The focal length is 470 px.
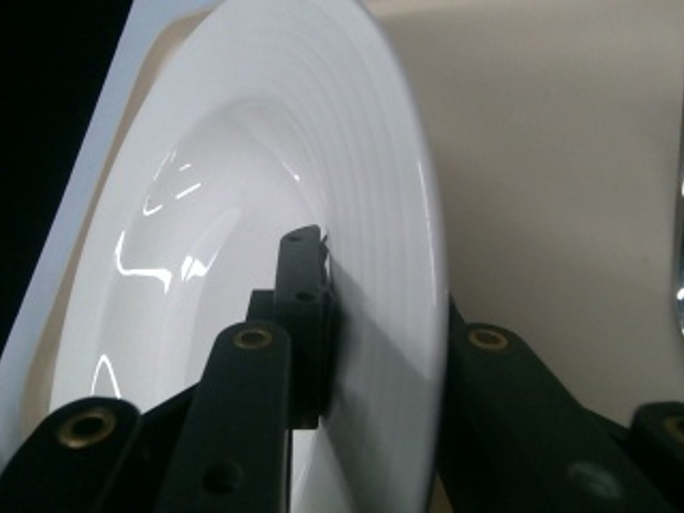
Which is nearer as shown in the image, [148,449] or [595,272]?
[148,449]

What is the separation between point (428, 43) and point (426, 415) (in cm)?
11.7

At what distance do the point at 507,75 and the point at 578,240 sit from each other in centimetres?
4.8

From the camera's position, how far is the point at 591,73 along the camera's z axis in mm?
109

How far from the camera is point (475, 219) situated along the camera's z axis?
0.119 meters

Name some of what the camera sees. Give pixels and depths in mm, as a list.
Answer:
- empty white plate [208, 193]: 175 mm

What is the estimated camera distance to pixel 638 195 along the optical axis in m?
0.097

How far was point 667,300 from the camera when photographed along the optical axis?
0.089 m

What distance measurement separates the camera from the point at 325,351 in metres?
0.079

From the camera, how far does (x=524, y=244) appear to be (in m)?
0.109

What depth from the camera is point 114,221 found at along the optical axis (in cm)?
20.2

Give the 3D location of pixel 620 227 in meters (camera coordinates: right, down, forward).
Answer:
(0.056, -0.006, 0.097)

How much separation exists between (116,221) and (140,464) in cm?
17.0

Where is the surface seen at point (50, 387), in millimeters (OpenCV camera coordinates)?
(-186, 84, 280)

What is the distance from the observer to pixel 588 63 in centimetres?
11.0

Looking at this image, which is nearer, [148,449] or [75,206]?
[148,449]

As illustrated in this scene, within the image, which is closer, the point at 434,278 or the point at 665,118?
the point at 434,278

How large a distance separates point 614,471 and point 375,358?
3.3 cm
